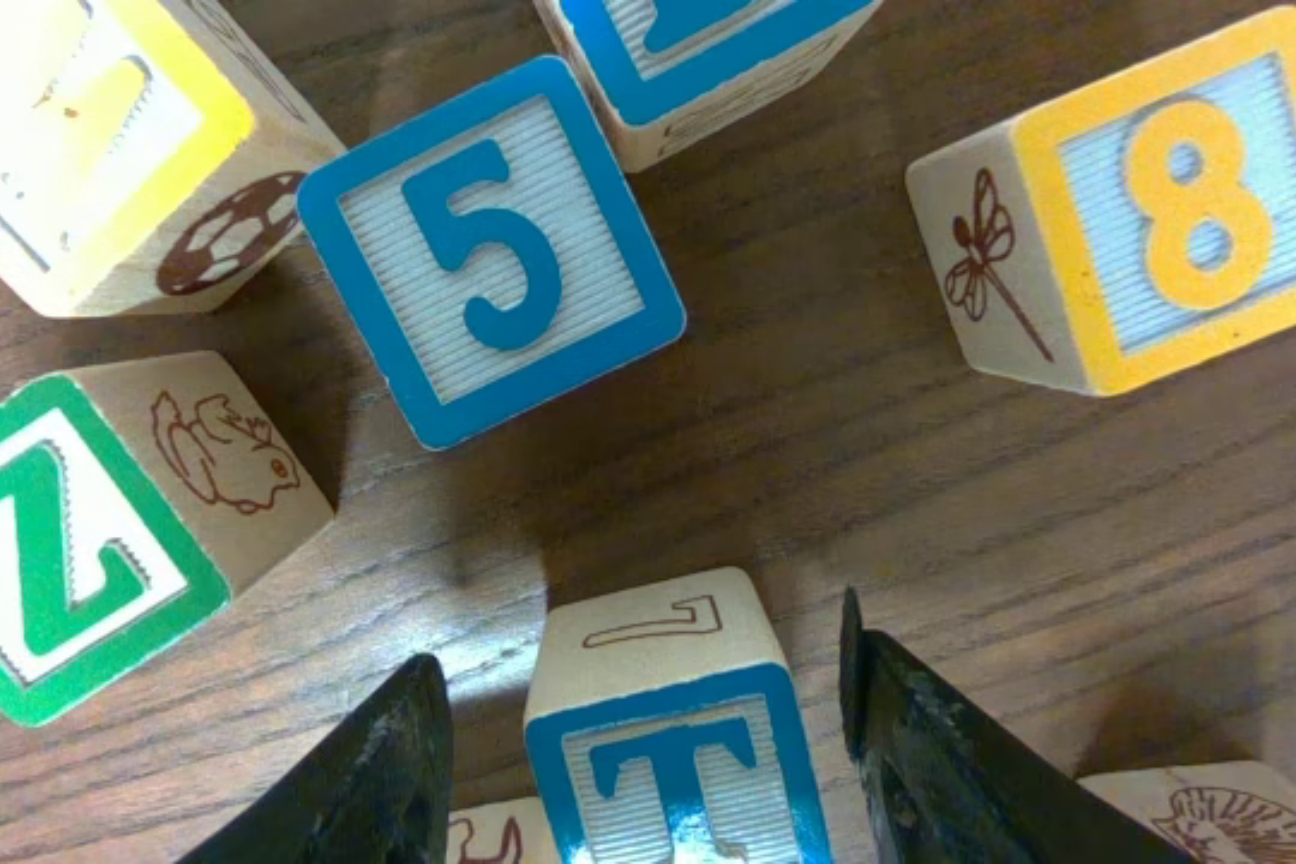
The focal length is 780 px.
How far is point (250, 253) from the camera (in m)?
0.096
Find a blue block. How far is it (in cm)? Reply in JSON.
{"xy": [486, 248], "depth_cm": 7.5}
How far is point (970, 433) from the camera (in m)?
0.111
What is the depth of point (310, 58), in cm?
10.1
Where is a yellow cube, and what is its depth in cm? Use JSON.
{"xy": [97, 130], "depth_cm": 7.2}
